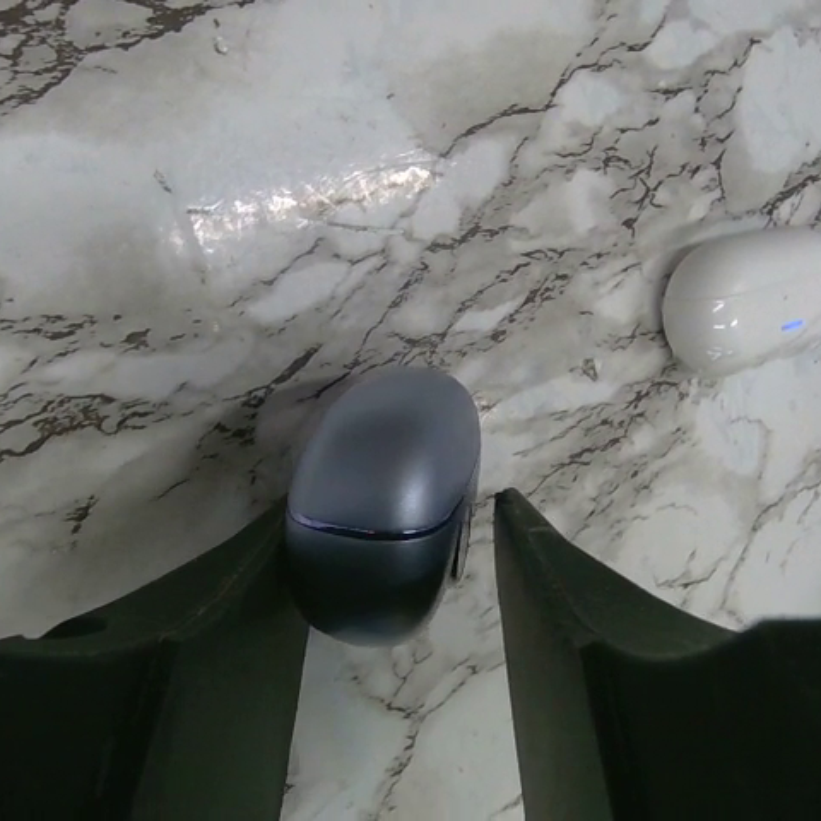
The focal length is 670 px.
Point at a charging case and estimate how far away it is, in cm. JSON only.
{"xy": [383, 496], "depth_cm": 11.5}
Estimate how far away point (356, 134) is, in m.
0.148
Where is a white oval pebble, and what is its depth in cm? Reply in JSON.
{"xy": [751, 300], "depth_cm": 18.6}
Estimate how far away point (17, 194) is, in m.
0.119
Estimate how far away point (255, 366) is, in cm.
14.4
